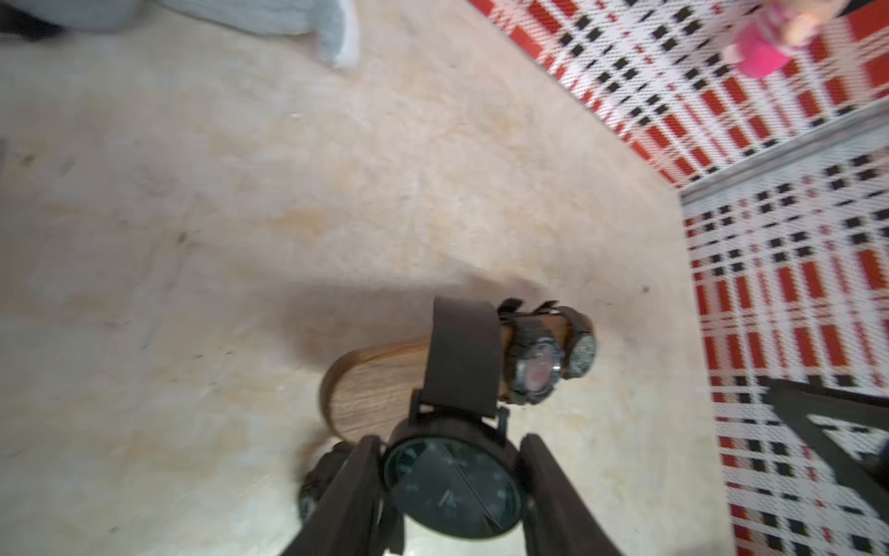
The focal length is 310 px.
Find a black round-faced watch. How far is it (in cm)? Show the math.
Location: (449, 471)
Edges: (396, 426), (507, 410)
Span in the image = √((507 - 396)² + (426 - 410)²) = 112 px
Actual span ≈ 3.2 cm
Distance from the camera = focal length · actual span / span in the image = 310 · 3.2 / 112 = 8.9 cm
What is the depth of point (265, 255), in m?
0.244
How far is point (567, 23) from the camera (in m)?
0.532
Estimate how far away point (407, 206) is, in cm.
32.7
